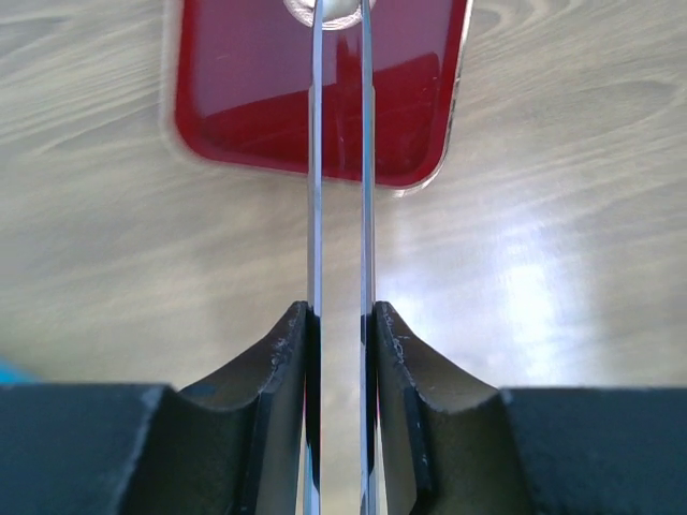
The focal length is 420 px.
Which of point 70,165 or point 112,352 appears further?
point 112,352

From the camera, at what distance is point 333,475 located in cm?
30.8

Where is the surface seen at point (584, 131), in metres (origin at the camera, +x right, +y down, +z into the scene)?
(0.148, -0.081, 0.259)

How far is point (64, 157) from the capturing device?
27.3 cm

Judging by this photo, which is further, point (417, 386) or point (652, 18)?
point (652, 18)

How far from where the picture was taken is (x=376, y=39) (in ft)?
0.823

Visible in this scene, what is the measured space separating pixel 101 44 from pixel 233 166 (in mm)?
110

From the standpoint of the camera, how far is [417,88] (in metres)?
0.255

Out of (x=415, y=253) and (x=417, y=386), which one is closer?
(x=417, y=386)

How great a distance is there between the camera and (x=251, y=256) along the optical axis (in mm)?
280

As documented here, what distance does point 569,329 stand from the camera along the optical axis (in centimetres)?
28.2

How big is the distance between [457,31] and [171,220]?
214mm

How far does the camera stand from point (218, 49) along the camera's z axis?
0.255 meters

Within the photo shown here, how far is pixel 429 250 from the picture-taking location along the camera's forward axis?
0.275 metres

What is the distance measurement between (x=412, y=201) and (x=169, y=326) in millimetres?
188

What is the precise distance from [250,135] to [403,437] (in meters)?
0.232

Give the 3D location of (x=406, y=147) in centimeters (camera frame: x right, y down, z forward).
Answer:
(3.7, -7.1, 26.1)
